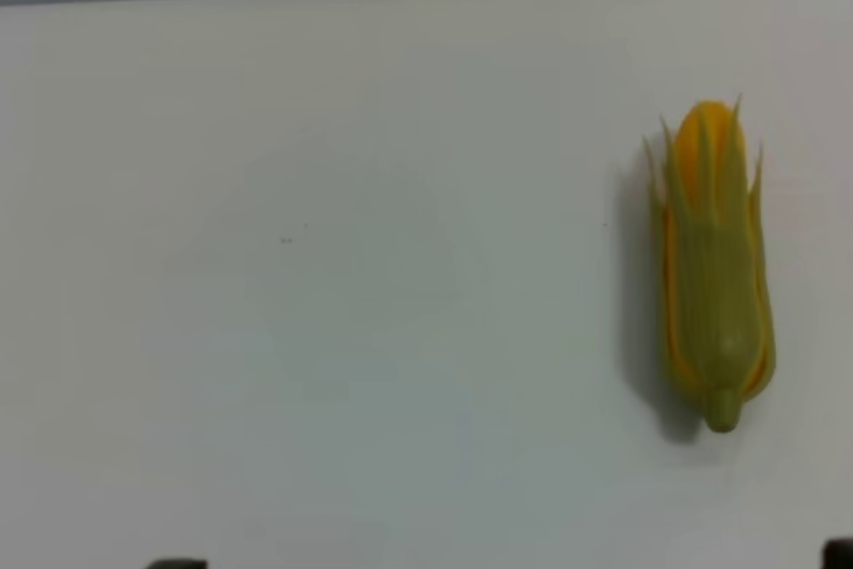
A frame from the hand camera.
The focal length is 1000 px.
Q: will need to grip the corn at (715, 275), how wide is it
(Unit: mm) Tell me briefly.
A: Edge to edge, the corn at (715, 275) spans 46 millimeters.
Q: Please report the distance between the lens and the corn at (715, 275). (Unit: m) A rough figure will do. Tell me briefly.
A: Looking through the camera, the corn at (715, 275) is about 0.43 meters away.
